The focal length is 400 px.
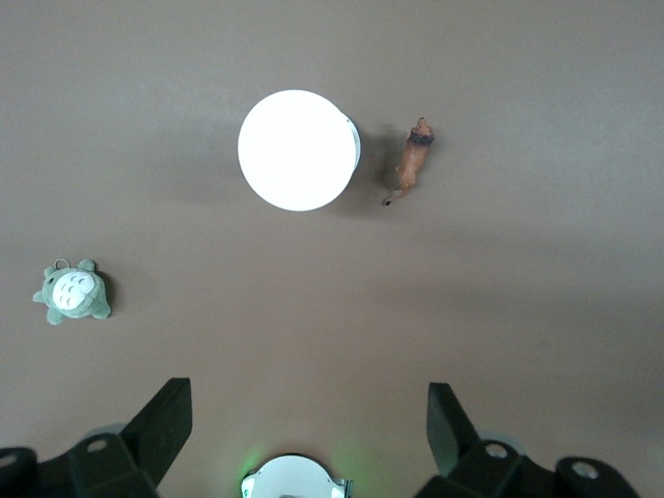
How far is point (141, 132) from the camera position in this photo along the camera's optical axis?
2.004 ft

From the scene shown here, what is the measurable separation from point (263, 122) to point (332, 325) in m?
0.385

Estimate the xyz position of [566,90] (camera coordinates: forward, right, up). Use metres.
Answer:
(0.579, 0.337, 0.237)

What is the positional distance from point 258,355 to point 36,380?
40.9 centimetres

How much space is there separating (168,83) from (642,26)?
680 millimetres

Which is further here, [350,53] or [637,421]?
[637,421]

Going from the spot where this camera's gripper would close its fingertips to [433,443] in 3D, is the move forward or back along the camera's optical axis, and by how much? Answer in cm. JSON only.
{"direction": "back", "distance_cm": 2.5}

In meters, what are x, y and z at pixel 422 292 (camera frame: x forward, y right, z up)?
(0.655, 0.142, -0.063)

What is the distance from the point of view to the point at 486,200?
2.031ft

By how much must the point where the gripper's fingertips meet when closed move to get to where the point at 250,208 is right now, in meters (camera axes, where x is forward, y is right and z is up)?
(0.468, -0.123, 0.134)

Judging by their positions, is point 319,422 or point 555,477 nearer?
point 555,477

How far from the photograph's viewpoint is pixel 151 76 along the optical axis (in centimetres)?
59.2

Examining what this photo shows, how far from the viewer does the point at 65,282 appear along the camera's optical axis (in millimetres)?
617

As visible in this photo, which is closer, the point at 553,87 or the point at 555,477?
the point at 555,477

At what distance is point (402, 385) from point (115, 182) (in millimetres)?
577

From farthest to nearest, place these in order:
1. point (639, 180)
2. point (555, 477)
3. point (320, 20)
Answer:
point (639, 180) > point (320, 20) > point (555, 477)

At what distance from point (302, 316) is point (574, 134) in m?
0.504

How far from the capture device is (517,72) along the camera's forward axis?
1.889 feet

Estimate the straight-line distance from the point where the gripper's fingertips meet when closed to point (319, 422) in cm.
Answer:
60.2

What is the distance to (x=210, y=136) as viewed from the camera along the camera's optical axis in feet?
1.999

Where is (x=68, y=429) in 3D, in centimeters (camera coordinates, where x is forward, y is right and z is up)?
(73.7, -49.2, -32.5)

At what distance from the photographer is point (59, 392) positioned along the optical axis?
72.0 cm

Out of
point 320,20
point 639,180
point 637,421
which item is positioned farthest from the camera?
point 637,421

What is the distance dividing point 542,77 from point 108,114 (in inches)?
25.43

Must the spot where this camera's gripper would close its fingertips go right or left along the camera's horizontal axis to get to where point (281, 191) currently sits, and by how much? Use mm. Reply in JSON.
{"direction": "left", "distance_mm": 42}

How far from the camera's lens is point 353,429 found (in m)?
0.717

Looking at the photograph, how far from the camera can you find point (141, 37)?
58.0 centimetres
